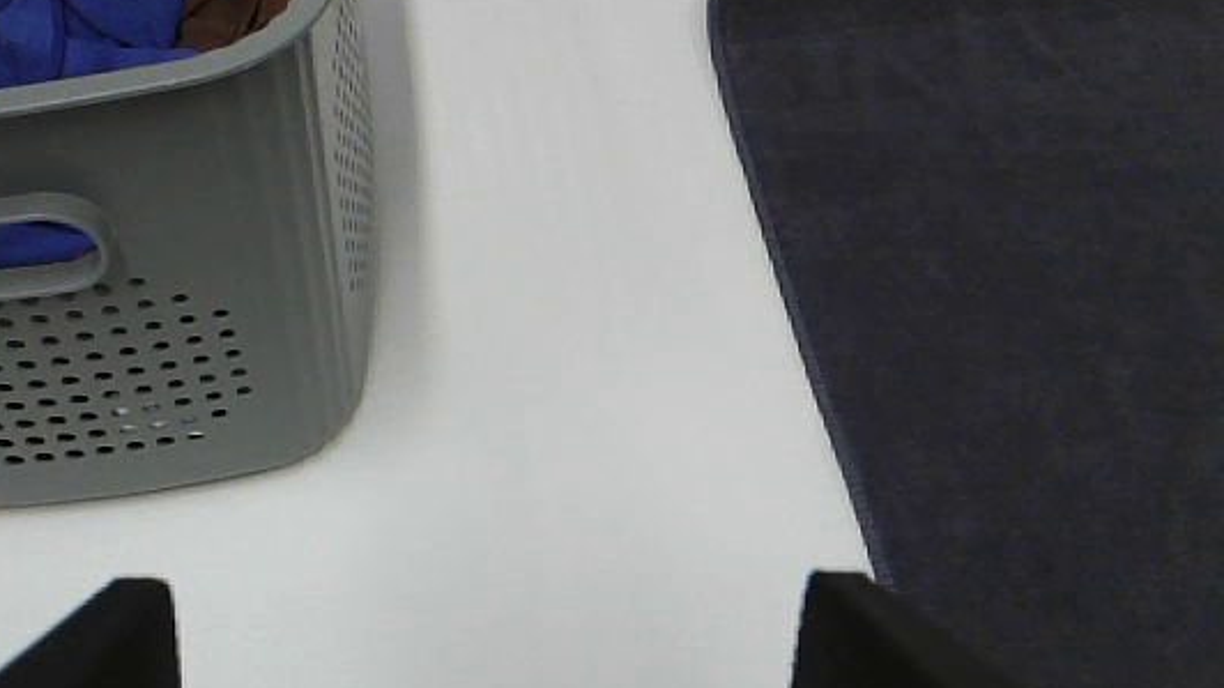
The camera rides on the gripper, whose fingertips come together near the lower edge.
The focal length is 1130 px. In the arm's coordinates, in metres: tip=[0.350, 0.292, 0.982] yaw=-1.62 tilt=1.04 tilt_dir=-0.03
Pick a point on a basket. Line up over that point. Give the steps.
Basket: pixel (95, 339)
Where the gripper would land: below the picture
Offset right in the picture ≈ -0.122 m
Offset up in the picture ≈ 0.174 m
Picture right, in the arm's axes = (cos(yaw), sin(yaw)) = (cos(-1.62), sin(-1.62)) = (-0.049, -0.999)
Picture up, in the arm's axes = (-sin(yaw), cos(yaw)) = (0.999, -0.049)
Move = offset right × picture right + offset up × picture up = -0.122 × (-0.049, -0.999) + 0.174 × (0.999, -0.049) = (0.180, 0.113) m
Target = tip + move = (0.350, 0.292) + (0.180, 0.113) = (0.530, 0.405) m
Length of the move = √(0.180² + 0.113²) = 0.213 m
Already lined up (within 0.02 m)? 0.213 ≥ 0.02, so no
